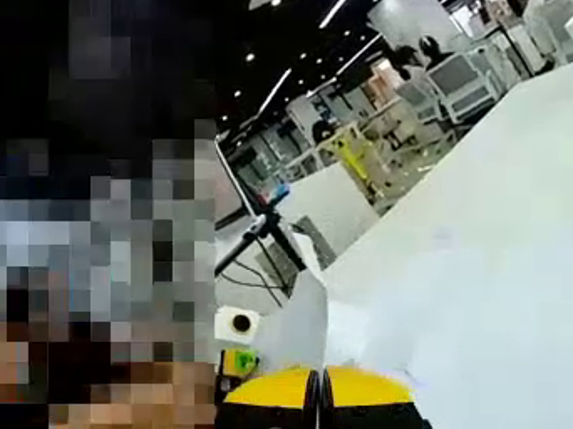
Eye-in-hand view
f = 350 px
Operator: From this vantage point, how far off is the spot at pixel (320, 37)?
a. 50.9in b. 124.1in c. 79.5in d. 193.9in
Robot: d
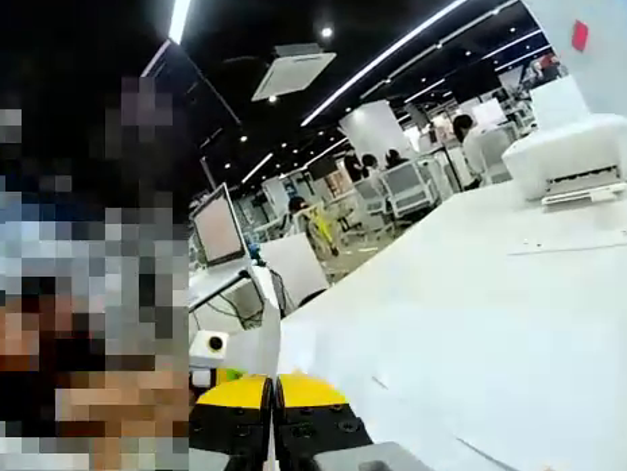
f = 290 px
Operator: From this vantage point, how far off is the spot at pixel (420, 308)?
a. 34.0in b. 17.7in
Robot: b
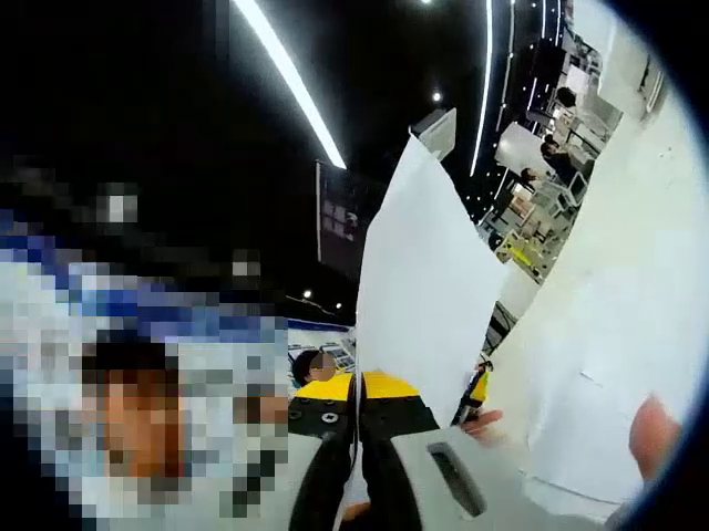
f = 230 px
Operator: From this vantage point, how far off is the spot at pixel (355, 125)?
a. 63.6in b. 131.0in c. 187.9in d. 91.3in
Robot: d
